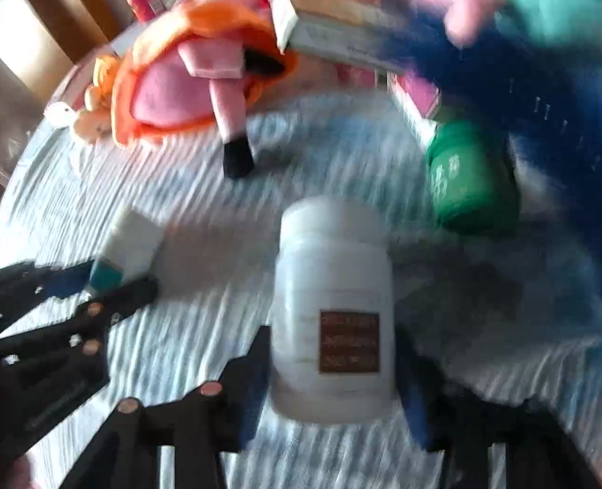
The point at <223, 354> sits 13 cm from the camera.
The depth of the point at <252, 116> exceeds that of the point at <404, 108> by 3 cm.
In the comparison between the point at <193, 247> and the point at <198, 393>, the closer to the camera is the point at <198, 393>.
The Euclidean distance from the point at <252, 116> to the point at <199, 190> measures 6 cm.
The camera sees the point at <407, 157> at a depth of 15 cm.
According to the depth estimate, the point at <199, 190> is 17 cm from the camera.
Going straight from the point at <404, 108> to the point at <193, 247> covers 15 cm.
